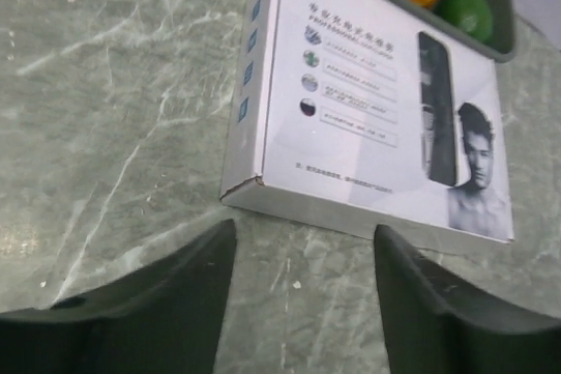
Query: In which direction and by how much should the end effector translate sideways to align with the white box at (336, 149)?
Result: 1.6 cm to the right.
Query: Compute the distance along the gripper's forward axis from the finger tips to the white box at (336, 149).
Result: 12.0 cm forward.
